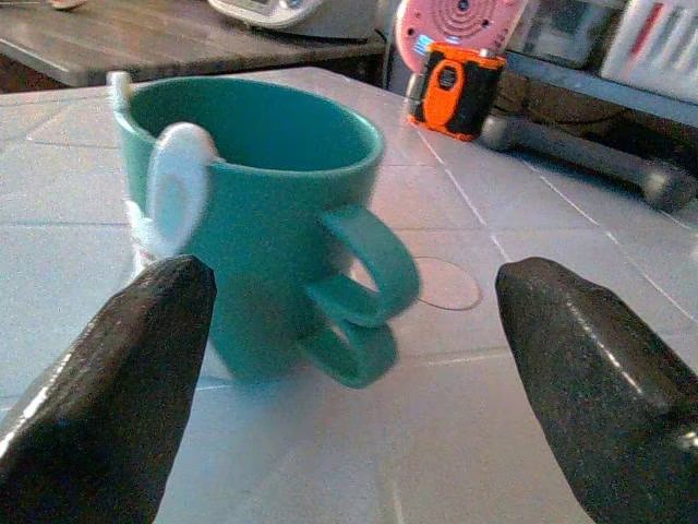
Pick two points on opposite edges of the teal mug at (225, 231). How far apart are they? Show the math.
Real size ≈ 7.0 cm
Opposite edges: (136, 244), (368, 211)
Size in the image = √((368 - 136)² + (244 - 211)²) = 234 px
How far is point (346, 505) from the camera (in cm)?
13.3
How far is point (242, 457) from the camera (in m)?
0.139
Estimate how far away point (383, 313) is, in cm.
12.6
